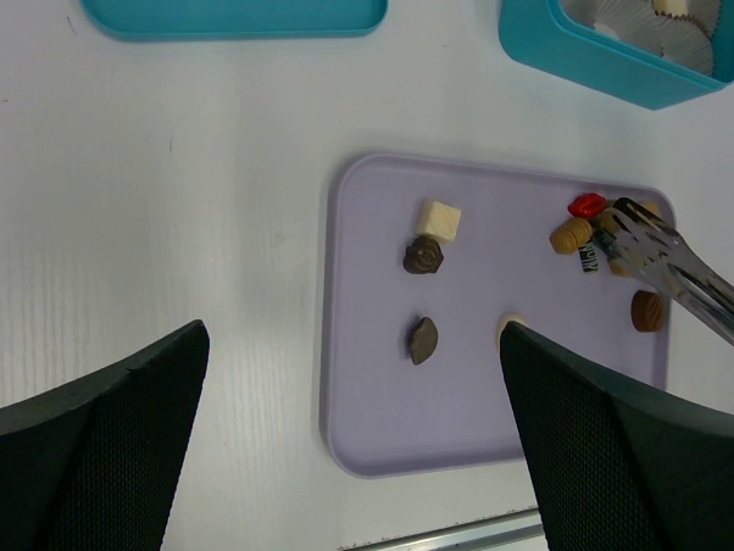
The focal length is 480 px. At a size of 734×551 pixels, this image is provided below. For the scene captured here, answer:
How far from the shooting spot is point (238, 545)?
30.3 cm

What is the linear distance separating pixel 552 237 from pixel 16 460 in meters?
0.37

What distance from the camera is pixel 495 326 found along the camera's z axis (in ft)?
1.19

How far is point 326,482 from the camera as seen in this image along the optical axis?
0.32 metres

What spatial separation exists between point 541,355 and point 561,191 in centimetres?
29.9

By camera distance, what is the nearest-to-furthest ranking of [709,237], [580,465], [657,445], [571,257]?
[657,445]
[580,465]
[571,257]
[709,237]

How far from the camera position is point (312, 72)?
31.2 centimetres

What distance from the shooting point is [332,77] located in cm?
31.7

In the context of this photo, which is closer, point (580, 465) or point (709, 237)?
point (580, 465)

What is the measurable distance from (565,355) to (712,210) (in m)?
0.44

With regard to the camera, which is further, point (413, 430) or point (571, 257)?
point (571, 257)

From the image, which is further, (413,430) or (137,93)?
(413,430)

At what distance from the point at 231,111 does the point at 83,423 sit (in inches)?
9.87

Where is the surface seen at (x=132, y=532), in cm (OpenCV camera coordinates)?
(-5.0, 5.4, 9.9)

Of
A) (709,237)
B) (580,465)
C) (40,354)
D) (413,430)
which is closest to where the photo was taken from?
(580,465)

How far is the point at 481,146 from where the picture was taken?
14.07 inches

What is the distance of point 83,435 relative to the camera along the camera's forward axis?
0.08m

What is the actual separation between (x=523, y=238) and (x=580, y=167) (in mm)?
83

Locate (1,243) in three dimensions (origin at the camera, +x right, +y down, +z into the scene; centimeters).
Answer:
(-19.8, -1.7, 25.5)

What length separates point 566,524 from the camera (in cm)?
10.5

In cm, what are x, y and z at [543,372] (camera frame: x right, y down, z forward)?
(4.3, 2.4, 11.8)

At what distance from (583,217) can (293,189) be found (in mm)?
232

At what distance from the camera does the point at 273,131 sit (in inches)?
11.98
